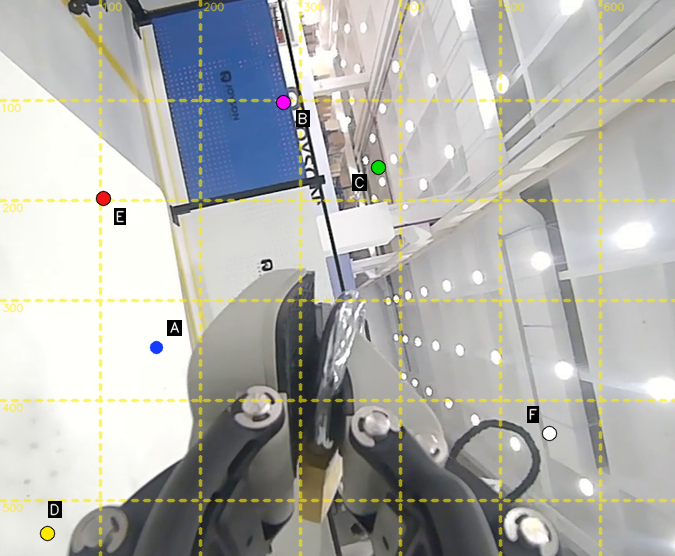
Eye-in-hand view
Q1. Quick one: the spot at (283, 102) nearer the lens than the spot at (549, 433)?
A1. yes

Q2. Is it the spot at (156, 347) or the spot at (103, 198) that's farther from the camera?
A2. It's the spot at (156, 347).

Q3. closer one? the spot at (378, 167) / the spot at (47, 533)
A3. That's the spot at (47, 533).

